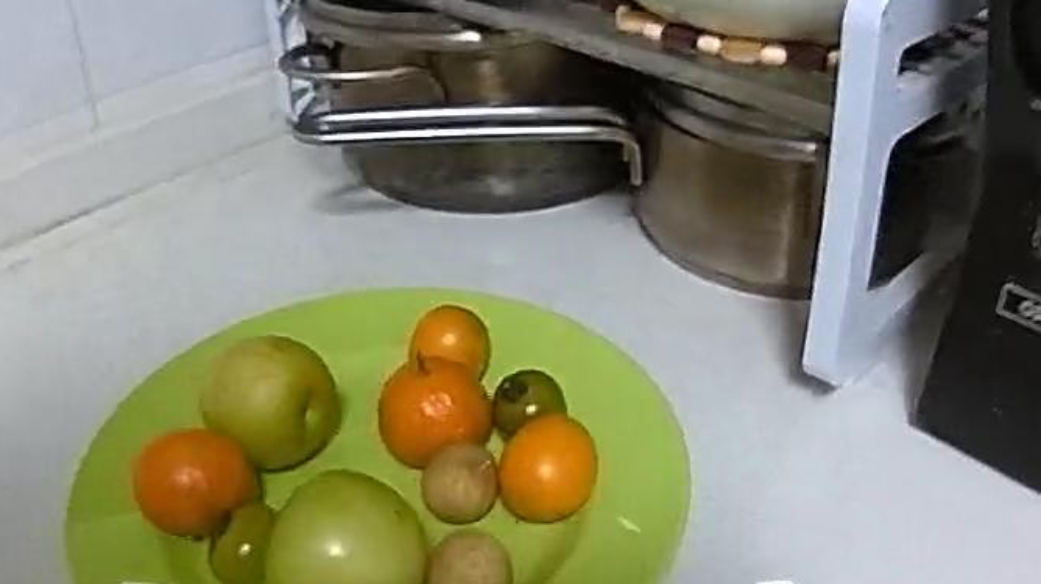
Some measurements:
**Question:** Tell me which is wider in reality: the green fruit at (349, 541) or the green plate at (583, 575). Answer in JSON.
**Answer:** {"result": "green plate"}

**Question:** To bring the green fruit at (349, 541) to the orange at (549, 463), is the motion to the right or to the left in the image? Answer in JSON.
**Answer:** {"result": "right"}

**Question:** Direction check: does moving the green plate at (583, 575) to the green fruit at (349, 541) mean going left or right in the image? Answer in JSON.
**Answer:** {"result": "left"}

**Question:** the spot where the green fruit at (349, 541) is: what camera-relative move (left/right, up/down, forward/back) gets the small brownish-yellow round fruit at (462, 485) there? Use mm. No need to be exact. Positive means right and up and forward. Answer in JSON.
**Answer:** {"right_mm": -33, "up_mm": -11, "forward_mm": -39}

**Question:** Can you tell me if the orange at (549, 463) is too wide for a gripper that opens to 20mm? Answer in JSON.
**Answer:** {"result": true}

